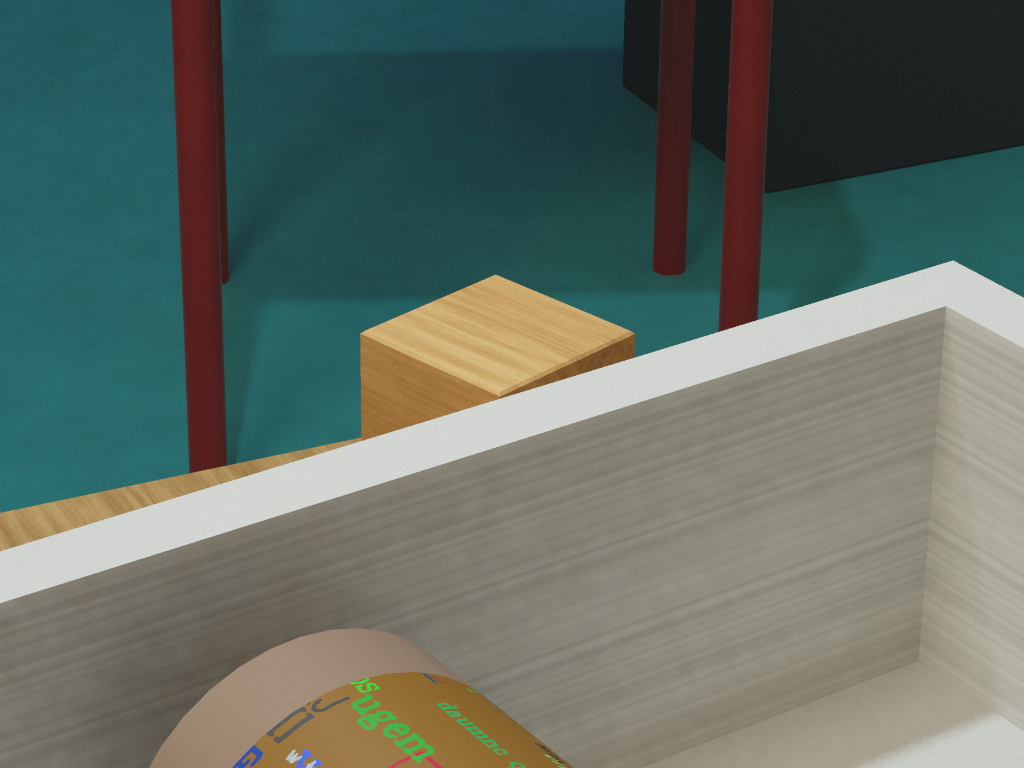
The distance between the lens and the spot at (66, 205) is 9 ft.
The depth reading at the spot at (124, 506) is 2 ft.
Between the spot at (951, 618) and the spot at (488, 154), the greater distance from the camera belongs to the spot at (488, 154).
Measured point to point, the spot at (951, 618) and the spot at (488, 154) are 8 ft apart.
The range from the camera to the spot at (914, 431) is 2 ft.
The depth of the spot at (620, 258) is 9 ft.
